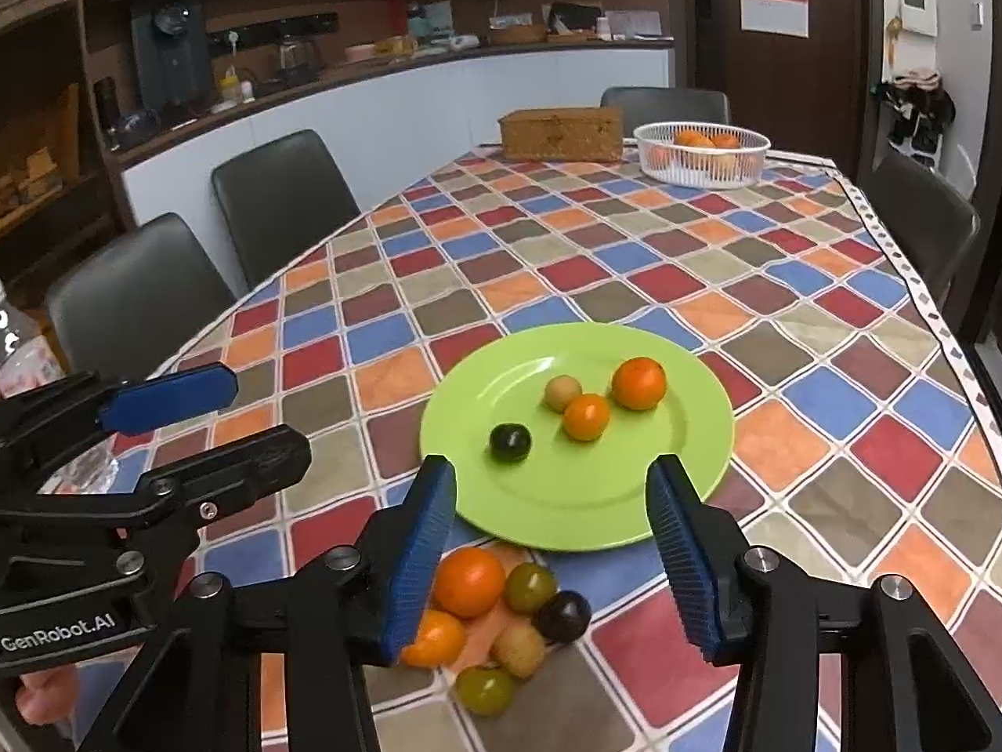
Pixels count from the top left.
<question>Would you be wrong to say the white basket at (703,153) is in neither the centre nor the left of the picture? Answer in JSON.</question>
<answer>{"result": "no"}</answer>
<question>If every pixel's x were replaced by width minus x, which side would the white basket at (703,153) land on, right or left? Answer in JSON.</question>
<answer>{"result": "left"}</answer>
